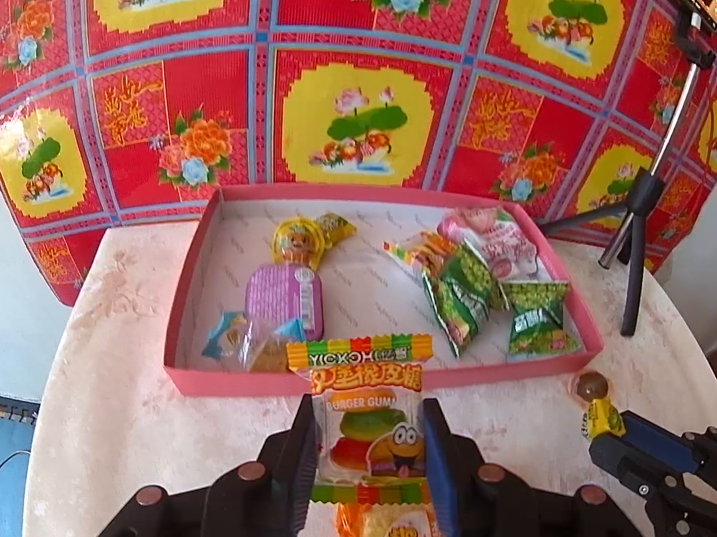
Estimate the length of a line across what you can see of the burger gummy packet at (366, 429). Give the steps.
Actual size ~ 4.8 cm
Edge pixels: (358, 338), (371, 484)
Apparent size = sqrt((371 - 358)**2 + (484 - 338)**2) = 147 px
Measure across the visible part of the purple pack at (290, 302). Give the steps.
Actual size ~ 4.7 cm
Edge pixels: (245, 302), (321, 302)
Apparent size = 321 - 245 = 76 px
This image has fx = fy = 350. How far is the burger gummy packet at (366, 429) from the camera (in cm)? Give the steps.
Depth = focal length * actual size / apparent size = 350 * 4.8 / 147 = 11.4 cm
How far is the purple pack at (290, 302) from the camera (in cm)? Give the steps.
Depth = focal length * actual size / apparent size = 350 * 4.7 / 76 = 21.6 cm
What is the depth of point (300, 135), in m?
0.234
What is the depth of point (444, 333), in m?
0.231
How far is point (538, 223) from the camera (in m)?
0.332
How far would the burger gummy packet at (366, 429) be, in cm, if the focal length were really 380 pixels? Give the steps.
Depth = focal length * actual size / apparent size = 380 * 4.8 / 147 = 12.4 cm
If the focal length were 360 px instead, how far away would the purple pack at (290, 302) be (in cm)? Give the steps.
Depth = focal length * actual size / apparent size = 360 * 4.7 / 76 = 22.3 cm
